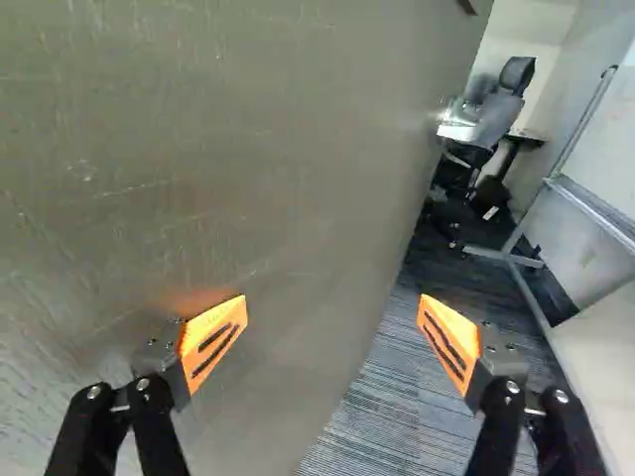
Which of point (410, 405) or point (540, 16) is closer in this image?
point (410, 405)

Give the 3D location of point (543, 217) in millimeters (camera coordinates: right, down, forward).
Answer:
(1651, -230, 1777)

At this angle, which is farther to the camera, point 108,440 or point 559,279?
point 559,279

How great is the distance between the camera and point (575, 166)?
1200 millimetres

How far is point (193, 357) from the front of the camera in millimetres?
128

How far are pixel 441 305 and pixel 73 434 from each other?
0.621 feet

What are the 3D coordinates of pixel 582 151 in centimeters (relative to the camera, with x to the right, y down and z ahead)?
(130.7, -49.2, 116.7)

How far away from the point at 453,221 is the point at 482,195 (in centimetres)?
56.2

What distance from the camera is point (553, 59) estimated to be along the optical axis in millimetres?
2036

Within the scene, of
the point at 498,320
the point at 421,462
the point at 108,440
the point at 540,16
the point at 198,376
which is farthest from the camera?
the point at 540,16

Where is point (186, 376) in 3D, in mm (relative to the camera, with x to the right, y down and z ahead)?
(-72, 66, 121)

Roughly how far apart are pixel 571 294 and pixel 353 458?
1.561 meters

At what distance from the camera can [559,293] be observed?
146.4 cm

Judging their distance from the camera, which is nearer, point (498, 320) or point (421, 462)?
point (421, 462)

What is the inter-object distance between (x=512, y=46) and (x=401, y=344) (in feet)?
9.145

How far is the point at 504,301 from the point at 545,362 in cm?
38.1

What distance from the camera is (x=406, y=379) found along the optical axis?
1.032m

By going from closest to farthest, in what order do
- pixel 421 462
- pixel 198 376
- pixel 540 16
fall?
pixel 198 376, pixel 421 462, pixel 540 16

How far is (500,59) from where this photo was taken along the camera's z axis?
6.842ft

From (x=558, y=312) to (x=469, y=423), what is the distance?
1.012 meters

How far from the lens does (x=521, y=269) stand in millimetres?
1709

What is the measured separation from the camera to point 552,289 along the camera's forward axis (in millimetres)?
1521

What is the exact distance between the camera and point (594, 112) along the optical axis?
44.55 inches
